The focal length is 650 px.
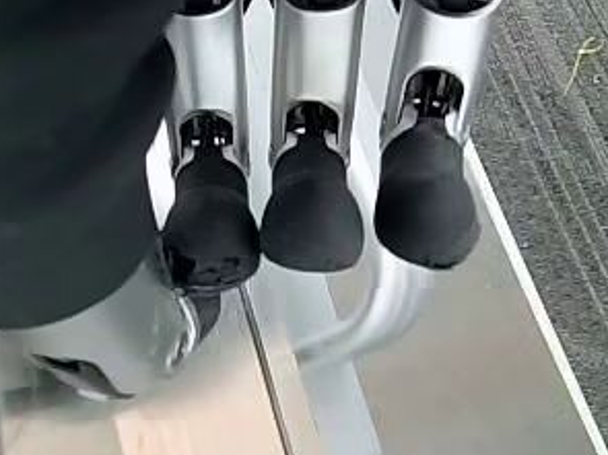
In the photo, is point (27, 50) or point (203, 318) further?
point (203, 318)

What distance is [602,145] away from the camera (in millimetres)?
590

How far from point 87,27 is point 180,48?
2.43 inches

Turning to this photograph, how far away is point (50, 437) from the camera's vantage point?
5.68 inches

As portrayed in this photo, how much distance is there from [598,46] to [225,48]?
1.844 feet

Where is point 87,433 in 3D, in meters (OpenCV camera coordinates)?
(-0.051, 0.049, 0.151)

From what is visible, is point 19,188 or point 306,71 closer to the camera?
point 19,188

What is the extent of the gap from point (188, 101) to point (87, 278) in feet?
0.17

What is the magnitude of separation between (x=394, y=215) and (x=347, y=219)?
0.057 feet

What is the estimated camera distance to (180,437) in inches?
6.55

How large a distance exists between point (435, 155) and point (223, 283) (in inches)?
1.86

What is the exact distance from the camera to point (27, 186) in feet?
0.21

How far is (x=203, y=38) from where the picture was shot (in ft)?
0.38

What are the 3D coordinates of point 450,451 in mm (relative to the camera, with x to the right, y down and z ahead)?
(51, 79, 234)

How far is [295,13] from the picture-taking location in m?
0.12

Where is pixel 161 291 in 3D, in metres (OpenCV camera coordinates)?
(-0.024, 0.011, 0.107)

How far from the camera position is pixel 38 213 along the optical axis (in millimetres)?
69

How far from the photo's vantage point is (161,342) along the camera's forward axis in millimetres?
121

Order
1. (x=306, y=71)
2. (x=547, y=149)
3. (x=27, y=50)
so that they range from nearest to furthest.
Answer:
(x=27, y=50)
(x=306, y=71)
(x=547, y=149)

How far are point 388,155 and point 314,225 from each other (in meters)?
0.02

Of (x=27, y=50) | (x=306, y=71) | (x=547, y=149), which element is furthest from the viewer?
(x=547, y=149)

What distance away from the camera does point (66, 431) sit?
0.15m
